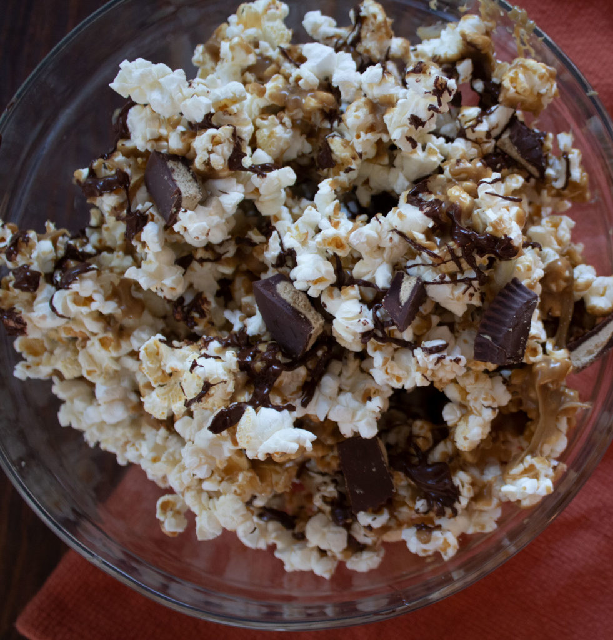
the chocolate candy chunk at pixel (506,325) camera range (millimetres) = 317
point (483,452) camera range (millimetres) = 372
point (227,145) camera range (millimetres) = 333
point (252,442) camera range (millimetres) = 328
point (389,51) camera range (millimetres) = 371
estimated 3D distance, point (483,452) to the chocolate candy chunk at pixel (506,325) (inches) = 2.9
